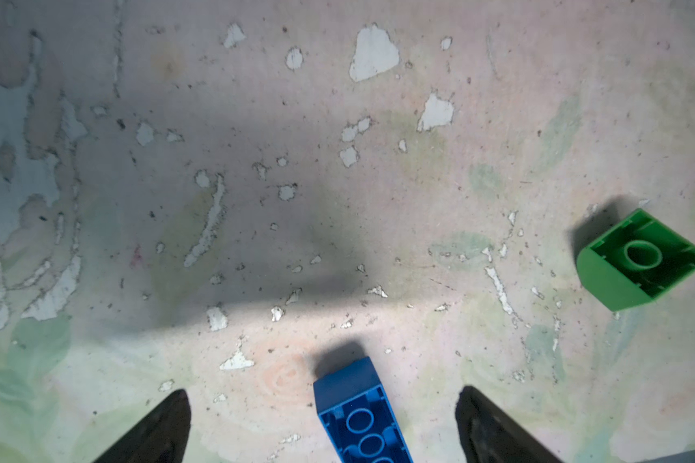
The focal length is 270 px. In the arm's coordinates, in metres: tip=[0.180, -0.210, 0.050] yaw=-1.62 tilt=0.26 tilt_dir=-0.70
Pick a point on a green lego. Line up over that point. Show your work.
Green lego: at (639, 259)
Spot straight below the gripper: (307, 330)
Error right in the image ≈ 0.162 m
Error up in the image ≈ 0.031 m
Image right, in the arm's axes = (cos(yaw), sin(yaw)) = (cos(-1.62), sin(-1.62)) = (-0.049, -0.999)
Image up, in the arm's axes = (-sin(yaw), cos(yaw)) = (0.999, -0.049)
Move = error right · image right + error up · image up = 0.162 · (-0.049, -0.999) + 0.031 · (0.999, -0.049) = (0.023, -0.163) m
New position = tip + move = (0.180, -0.210) + (0.023, -0.163) = (0.203, -0.373) m
Distance to move = √(0.023² + (-0.163)²) = 0.165 m
Lined up before the move (within 0.02 m)? 0.165 ≥ 0.02, so no
